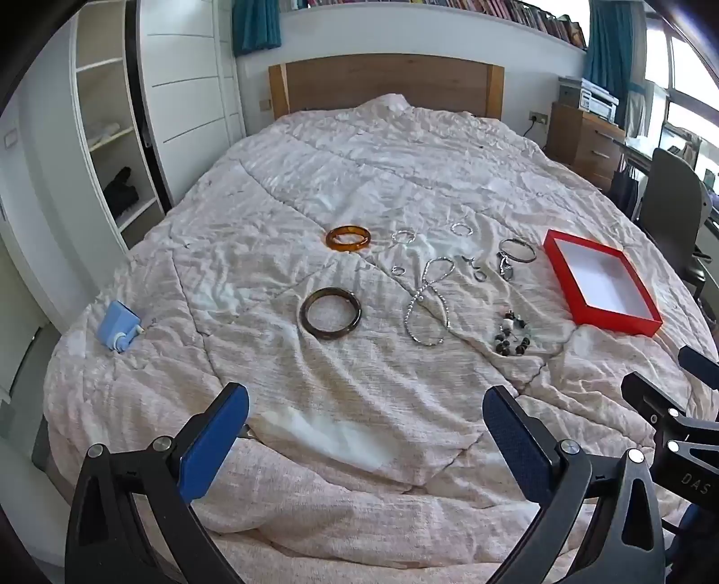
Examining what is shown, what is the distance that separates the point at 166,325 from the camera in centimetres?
34.9

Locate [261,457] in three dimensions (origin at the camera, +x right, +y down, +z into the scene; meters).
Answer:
(-0.090, 0.132, 0.203)

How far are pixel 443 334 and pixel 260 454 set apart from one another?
9.47 inches

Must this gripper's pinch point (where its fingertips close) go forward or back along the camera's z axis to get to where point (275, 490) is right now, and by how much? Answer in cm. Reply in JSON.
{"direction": "forward", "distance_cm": 4.7}

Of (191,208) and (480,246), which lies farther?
(191,208)

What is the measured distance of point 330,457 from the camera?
0.23 m

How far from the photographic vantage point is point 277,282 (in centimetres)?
38.5

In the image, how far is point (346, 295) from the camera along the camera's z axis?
0.36m

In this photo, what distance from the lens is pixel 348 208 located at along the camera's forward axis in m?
0.54

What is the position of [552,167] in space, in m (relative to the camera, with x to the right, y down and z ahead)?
(0.737, -0.546, 0.809)

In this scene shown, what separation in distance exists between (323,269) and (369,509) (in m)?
0.31

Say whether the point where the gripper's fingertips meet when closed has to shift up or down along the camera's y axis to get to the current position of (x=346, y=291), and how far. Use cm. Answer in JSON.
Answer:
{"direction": "up", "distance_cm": 5.4}

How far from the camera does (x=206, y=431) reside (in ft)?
0.23

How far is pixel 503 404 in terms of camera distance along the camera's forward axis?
88 millimetres

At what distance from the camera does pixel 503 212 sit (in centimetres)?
51.8

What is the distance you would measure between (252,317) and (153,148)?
44.35 inches

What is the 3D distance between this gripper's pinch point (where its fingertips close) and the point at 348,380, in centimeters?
16.0

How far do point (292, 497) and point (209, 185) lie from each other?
0.96 metres

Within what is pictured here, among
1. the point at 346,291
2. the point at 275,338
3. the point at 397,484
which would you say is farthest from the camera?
the point at 346,291

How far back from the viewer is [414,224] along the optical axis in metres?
0.48

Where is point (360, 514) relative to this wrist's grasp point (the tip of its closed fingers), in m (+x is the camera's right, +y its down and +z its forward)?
(-0.003, 0.121, 0.034)

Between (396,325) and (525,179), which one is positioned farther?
(525,179)

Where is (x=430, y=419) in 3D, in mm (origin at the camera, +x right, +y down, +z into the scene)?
(64, 112, 252)

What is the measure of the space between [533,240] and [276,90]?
1.86 meters

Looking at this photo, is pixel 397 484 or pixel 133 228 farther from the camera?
pixel 133 228

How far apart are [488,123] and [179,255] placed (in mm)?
1540

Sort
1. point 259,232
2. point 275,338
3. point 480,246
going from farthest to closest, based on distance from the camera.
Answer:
point 259,232
point 480,246
point 275,338
